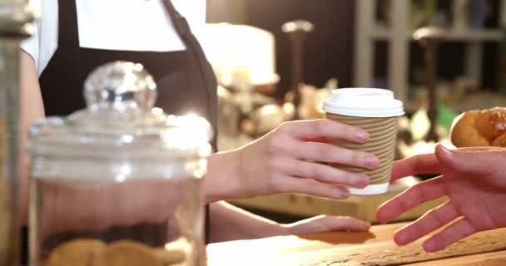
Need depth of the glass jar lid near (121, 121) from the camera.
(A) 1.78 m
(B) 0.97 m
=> (B)
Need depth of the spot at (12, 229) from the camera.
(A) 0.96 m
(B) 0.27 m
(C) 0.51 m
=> (A)
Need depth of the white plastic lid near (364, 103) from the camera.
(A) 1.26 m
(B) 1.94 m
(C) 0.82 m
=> (A)
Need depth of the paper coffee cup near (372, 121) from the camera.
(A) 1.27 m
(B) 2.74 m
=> (A)
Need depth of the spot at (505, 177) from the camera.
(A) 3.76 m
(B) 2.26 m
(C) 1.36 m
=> (C)
